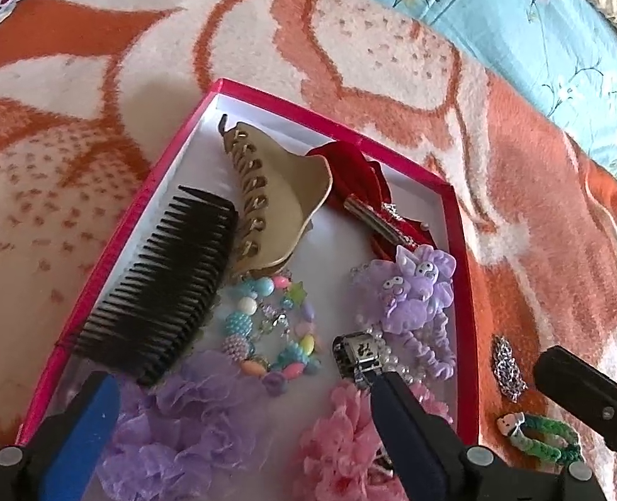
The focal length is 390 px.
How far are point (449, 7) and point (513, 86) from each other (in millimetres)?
164

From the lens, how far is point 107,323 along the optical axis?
0.144m

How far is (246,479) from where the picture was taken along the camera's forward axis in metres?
0.148

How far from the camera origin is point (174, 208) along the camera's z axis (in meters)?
0.211

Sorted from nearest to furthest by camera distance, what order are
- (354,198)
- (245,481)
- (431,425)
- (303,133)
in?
(431,425)
(245,481)
(354,198)
(303,133)

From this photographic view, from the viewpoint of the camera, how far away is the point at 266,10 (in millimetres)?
376

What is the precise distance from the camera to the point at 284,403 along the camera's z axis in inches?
7.02

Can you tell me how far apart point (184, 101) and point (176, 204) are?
114 mm

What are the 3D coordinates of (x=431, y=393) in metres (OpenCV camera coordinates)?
(0.069, 0.076, 0.195)

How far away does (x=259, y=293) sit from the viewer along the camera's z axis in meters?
0.195

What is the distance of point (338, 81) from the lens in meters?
0.369

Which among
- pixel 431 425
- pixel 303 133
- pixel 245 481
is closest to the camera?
pixel 431 425

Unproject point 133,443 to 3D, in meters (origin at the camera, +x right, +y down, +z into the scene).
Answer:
(-0.060, 0.069, 0.115)

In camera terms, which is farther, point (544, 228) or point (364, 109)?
point (544, 228)

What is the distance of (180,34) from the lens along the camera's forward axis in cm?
31.6

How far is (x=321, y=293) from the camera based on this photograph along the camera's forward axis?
227 mm

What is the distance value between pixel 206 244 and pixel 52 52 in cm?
23.7

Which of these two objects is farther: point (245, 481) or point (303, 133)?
point (303, 133)

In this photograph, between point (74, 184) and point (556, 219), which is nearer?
point (74, 184)

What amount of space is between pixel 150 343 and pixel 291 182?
0.412 ft

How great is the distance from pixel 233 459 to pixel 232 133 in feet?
0.640

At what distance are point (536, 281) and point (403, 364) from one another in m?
0.249

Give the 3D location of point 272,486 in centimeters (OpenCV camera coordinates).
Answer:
(-1.2, 10.5, 15.1)
